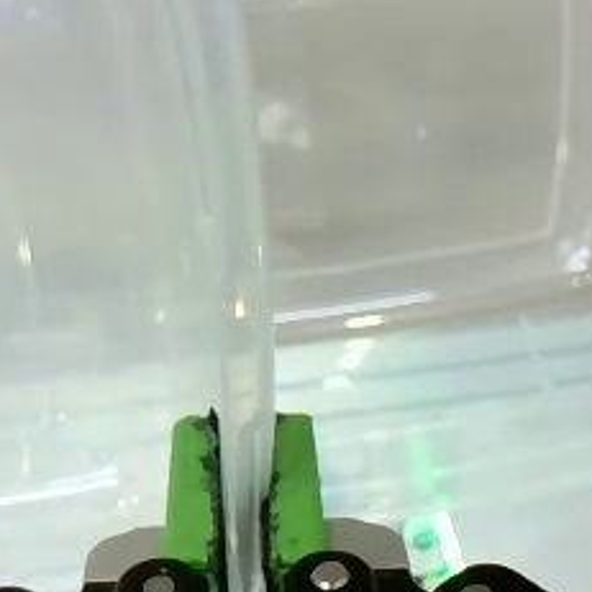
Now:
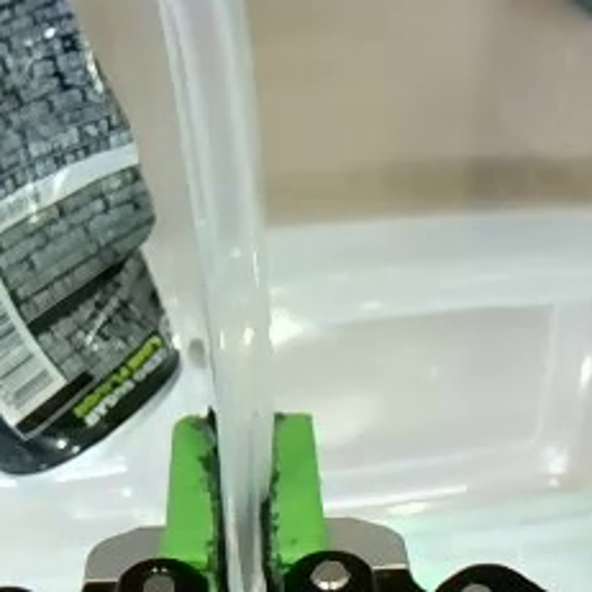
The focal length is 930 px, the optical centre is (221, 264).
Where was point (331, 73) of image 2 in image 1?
out of view
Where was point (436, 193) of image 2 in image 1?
out of view
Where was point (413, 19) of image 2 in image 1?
out of view
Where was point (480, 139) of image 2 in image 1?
out of view
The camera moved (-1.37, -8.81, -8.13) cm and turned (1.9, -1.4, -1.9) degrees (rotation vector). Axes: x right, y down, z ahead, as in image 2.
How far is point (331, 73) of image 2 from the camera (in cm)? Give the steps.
Match in image 1: out of view, so can't triangulate
Depth by eye ≈ 35.7 cm
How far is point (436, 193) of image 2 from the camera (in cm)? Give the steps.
Match in image 1: out of view, so can't triangulate
Depth by eye ≈ 38.6 cm
